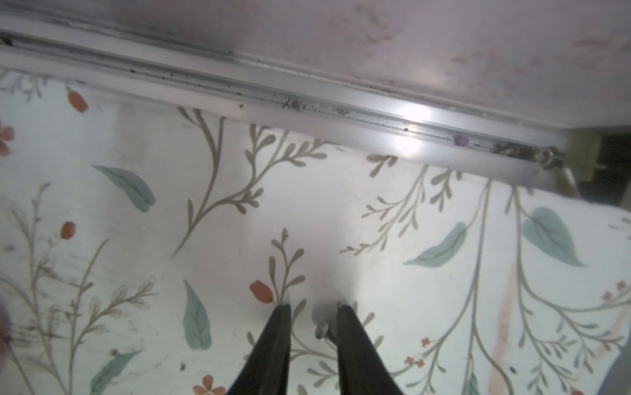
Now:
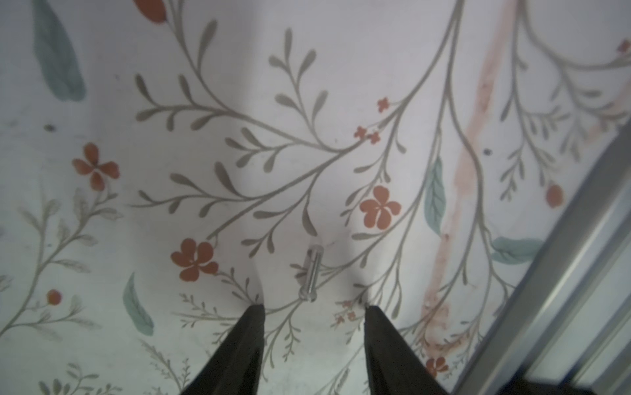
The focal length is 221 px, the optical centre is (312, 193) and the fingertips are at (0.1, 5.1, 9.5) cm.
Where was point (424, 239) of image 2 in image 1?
out of view
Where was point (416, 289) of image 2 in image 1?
out of view
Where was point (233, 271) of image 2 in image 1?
out of view
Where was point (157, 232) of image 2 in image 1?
out of view
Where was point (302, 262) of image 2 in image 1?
out of view
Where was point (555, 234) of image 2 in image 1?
out of view
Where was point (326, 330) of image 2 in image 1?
out of view
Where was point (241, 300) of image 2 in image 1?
out of view
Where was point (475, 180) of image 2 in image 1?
[506, 389]
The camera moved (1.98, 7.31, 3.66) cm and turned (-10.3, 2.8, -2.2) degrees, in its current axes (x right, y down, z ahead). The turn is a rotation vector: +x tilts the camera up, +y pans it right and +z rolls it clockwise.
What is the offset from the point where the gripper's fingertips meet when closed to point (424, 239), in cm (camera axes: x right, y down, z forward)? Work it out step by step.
Match in image 1: out of view, so can't triangulate
Estimated depth ≈ 9.2 cm
Right of the camera = (x − centre x) × depth ÷ focal length = (424 − 312) × 9.2 ÷ 221 = 4.7 cm
Down from the camera = (y − centre y) × depth ÷ focal length = (239 − 193) × 9.2 ÷ 221 = 1.9 cm
From the fingertips = (right, down, depth) − fingertips = (4.7, 1.9, 9.2) − (0.1, 5.1, 9.5) = (4.6, -3.2, -0.3) cm
Between the fingers? no
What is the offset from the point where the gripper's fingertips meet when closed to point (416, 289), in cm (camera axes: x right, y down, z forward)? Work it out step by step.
Match in image 1: out of view, so can't triangulate
Estimated depth ≈ 10.0 cm
Right of the camera ≈ 4.7 cm
Down from the camera ≈ 4.1 cm
From the fingertips = (right, down, depth) − fingertips = (4.7, 4.1, 10.0) − (0.1, 5.1, 9.5) = (4.6, -1.0, 0.5) cm
Between the fingers? maybe
